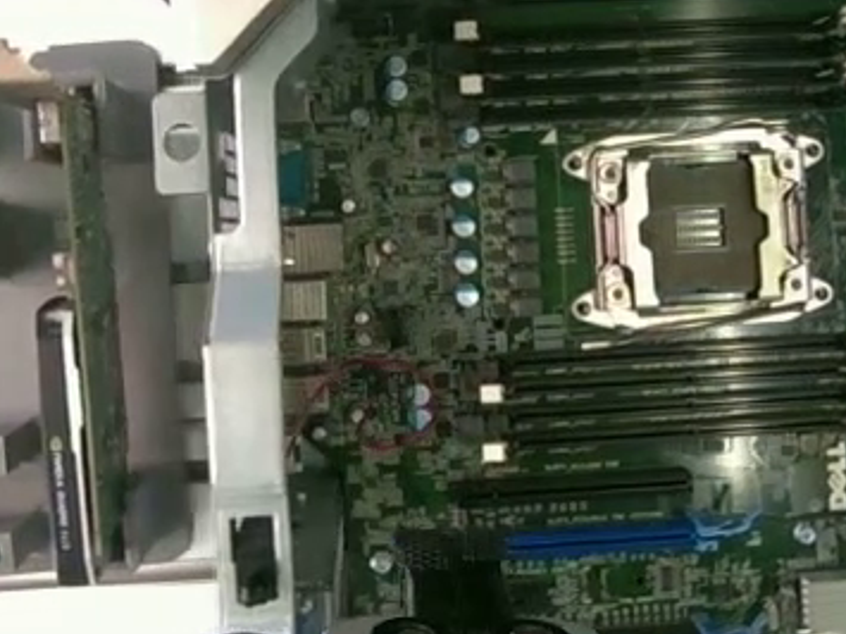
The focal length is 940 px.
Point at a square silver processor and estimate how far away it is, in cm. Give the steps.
Pixel: (699, 213)
Endpoints: (594, 234), (803, 220)
Size in pixels = sqrt((803 - 594)^2 + (234 - 220)^2) = 209 px
Physical size ≈ 8.2 cm
Distance from the camera = focal length * physical size / size in pixels = 940 * 8.2 / 209 = 36.9 cm
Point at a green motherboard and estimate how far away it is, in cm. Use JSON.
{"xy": [730, 458], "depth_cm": 36.2}
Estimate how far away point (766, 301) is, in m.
0.361
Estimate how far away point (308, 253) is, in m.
0.330
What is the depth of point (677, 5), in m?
0.363
